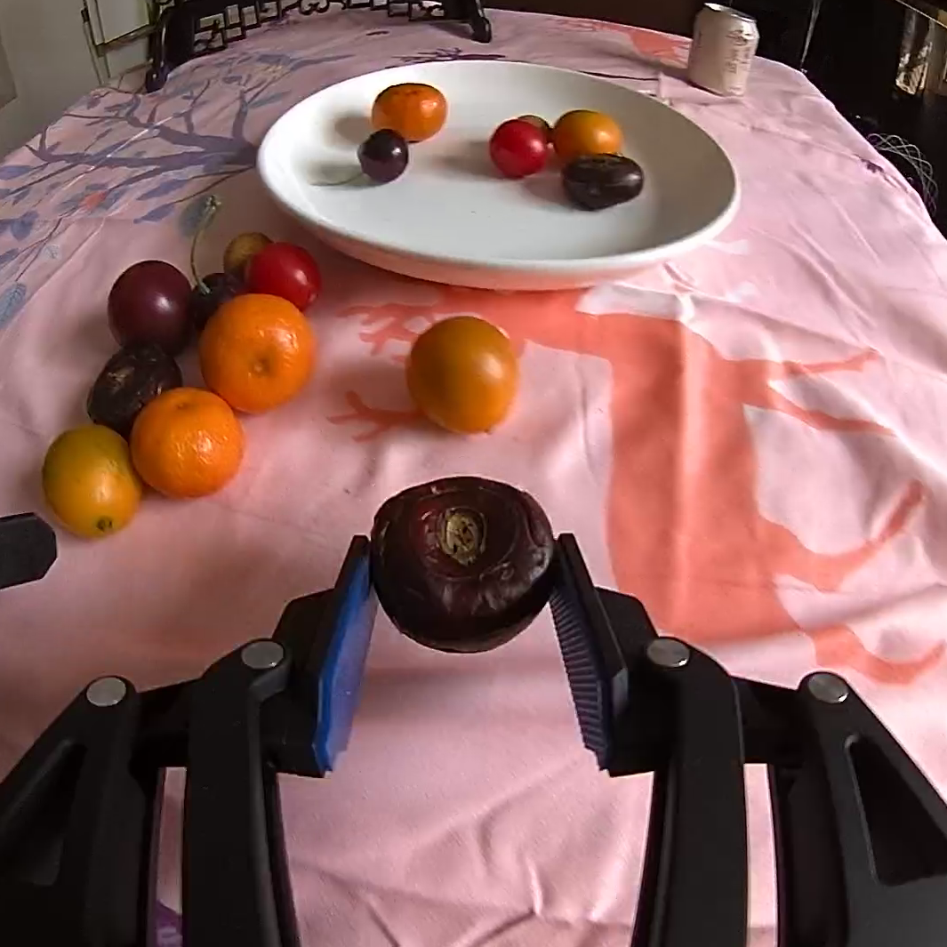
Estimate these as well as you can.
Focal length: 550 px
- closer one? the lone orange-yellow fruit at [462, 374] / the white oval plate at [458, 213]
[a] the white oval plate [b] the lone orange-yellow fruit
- b
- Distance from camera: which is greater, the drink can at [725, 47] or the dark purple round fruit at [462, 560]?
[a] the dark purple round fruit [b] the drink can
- b
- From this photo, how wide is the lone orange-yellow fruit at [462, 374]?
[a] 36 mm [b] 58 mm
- a
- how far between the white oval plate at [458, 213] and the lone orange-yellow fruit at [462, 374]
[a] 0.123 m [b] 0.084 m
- a
